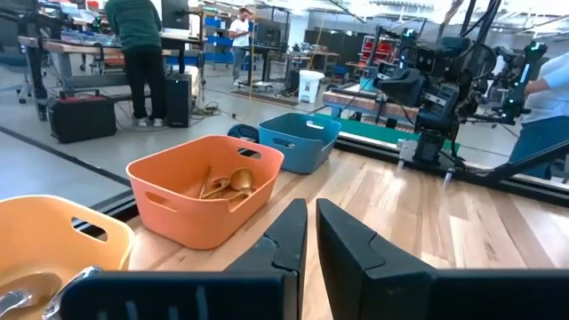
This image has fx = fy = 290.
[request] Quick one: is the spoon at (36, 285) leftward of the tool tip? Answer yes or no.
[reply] Yes.
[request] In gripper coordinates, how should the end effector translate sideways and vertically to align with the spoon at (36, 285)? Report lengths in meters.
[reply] 0.242 m to the left, then 0.143 m down.
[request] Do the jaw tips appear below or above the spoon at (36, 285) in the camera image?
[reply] Above.
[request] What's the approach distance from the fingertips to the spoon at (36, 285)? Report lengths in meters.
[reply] 0.112 m.
